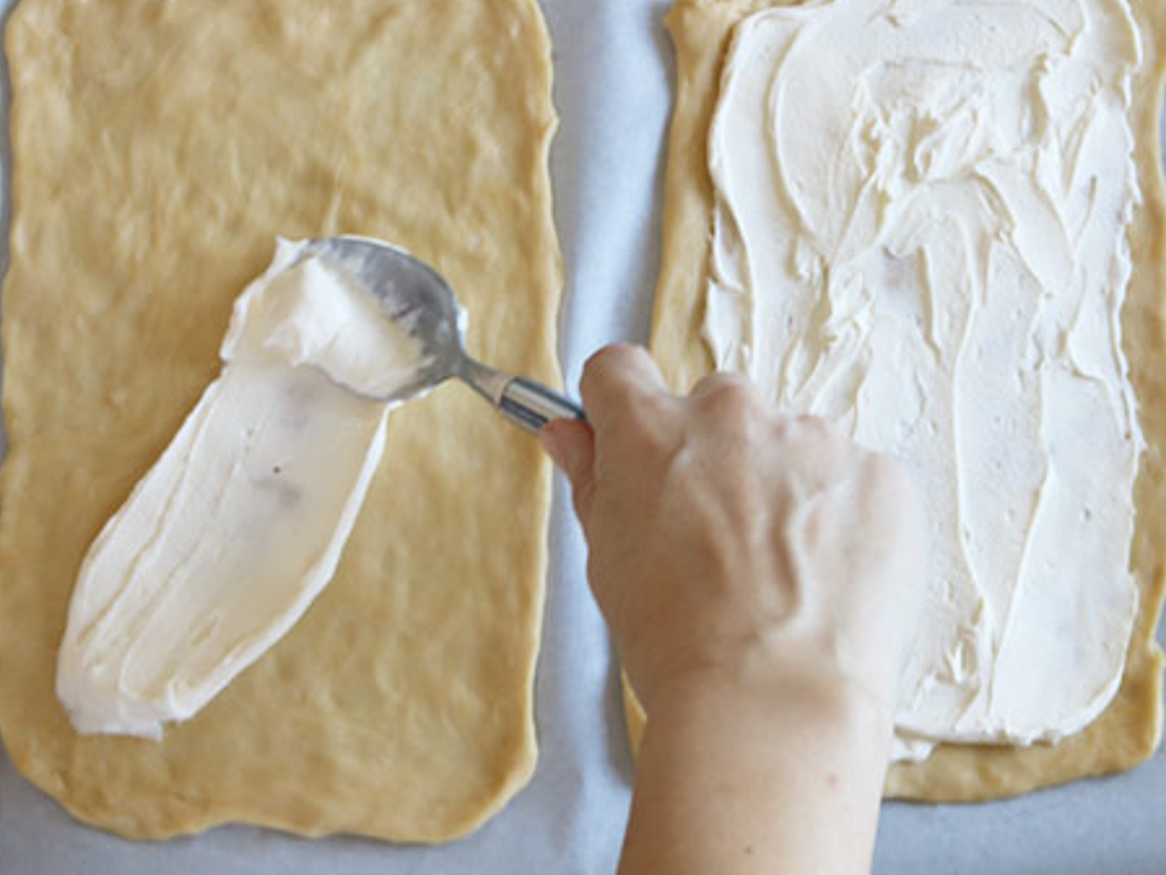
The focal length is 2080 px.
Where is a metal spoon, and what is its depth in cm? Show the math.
Pixel: (437, 331)
Edge pixels: (323, 240), (544, 424)
Span in pixels = √((544 − 323)² + (424 − 240)²) = 288 px
True span ≈ 7.6 cm
Distance from the camera = focal length × true span / span in pixels = 2080 × 7.6 / 288 = 54.9 cm
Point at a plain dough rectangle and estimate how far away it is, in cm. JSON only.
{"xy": [144, 320], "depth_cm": 56.2}
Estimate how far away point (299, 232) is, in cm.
56.5
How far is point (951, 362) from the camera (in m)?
0.548
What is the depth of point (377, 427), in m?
0.547
